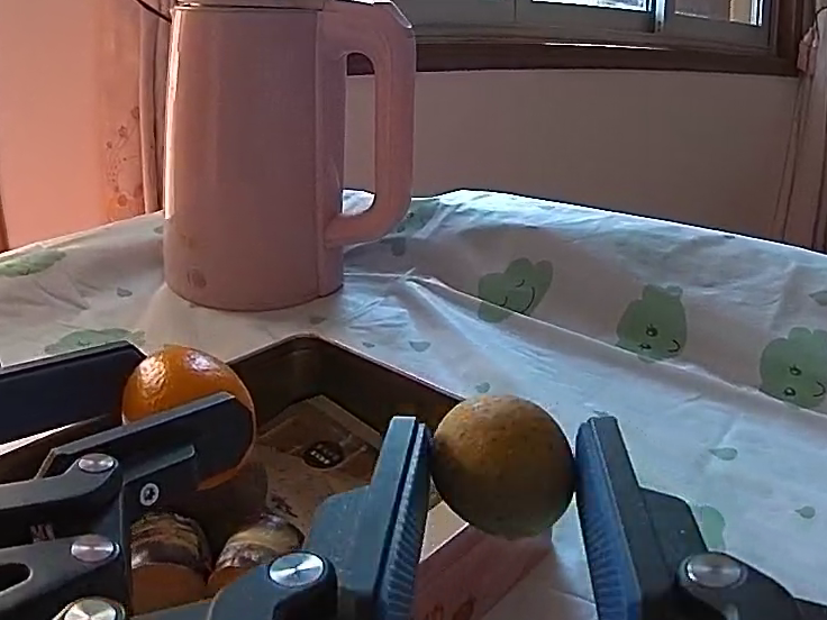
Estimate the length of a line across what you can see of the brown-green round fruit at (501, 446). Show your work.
Physical span ≈ 2.6 cm
Endpoints: (501, 395), (501, 537)
Span in the image = 537 - 395 = 142 px
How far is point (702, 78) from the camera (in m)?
1.870
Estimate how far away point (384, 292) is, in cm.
47.7
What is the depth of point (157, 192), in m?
0.966
